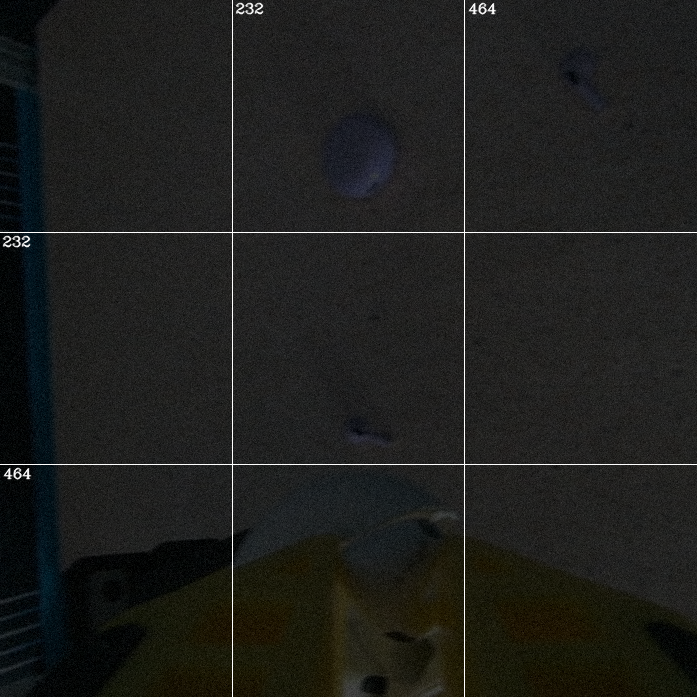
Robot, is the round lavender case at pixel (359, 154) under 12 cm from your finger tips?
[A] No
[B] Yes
A
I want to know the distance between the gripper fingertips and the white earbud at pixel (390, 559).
0.5 cm
